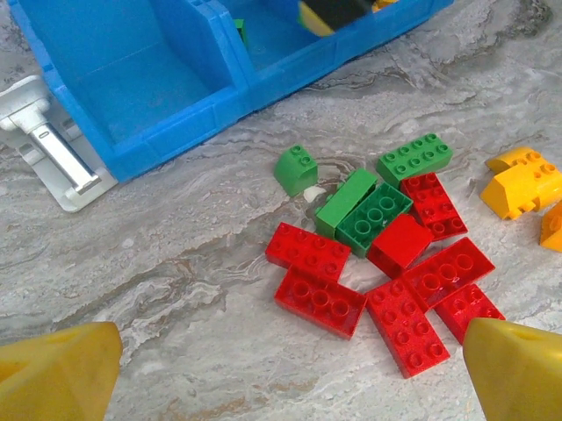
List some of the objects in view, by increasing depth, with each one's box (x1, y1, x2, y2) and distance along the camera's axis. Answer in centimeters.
- red toy brick: [366, 280, 450, 378], 24.0 cm
- red toy brick: [435, 285, 505, 345], 24.5 cm
- red toy brick: [274, 266, 366, 339], 26.0 cm
- red toy brick: [400, 238, 495, 312], 26.2 cm
- red toy brick: [367, 214, 433, 279], 26.7 cm
- red toy brick: [265, 223, 350, 282], 28.6 cm
- yellow toy brick: [480, 165, 537, 220], 28.7 cm
- green toy brick: [335, 182, 413, 258], 29.5 cm
- red toy brick: [400, 173, 468, 240], 29.5 cm
- green toy brick: [316, 168, 378, 239], 29.6 cm
- white plastic bracket: [0, 75, 118, 212], 30.9 cm
- yellow toy brick: [486, 146, 537, 175], 31.5 cm
- green toy brick: [274, 145, 318, 196], 31.5 cm
- green toy brick: [376, 133, 453, 189], 32.3 cm
- green toy brick: [234, 18, 248, 46], 43.2 cm
- blue plastic bin: [9, 0, 453, 182], 43.4 cm

